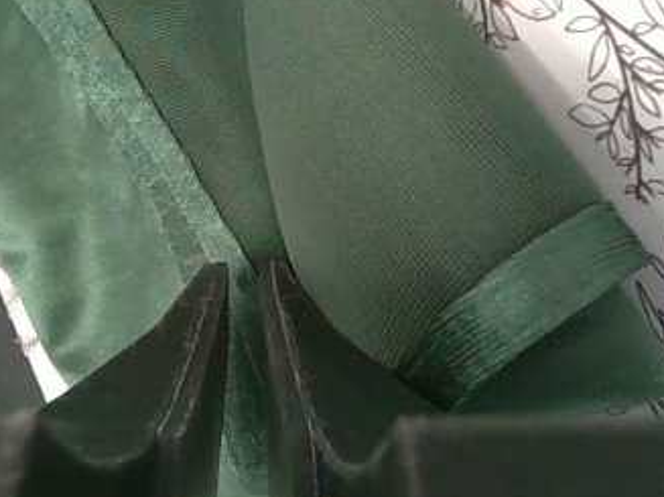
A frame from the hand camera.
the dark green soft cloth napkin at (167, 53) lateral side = left
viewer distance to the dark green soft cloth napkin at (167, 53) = 6 inches
